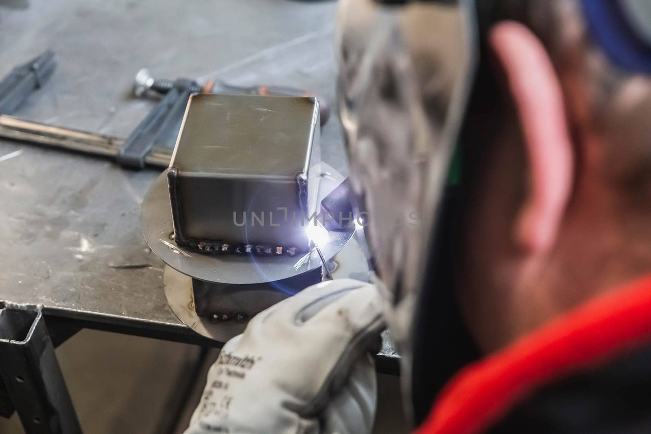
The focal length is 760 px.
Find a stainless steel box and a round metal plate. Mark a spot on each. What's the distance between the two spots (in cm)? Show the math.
Stainless steel box: at (245, 173), depth ~ 64.1 cm
Round metal plate: at (232, 263), depth ~ 68.8 cm
Offset in the image plane ~ 8.0 cm
Depth offset = 68.8 - 64.1 = 4.7 cm
Total distance = sqrt(offset in the image plane**2 + depth offset**2) = sqrt(8.0**2 + 4.7**2) = 9.3 cm
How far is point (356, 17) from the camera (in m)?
0.45
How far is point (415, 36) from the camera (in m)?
0.41
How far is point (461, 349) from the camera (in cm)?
46.9
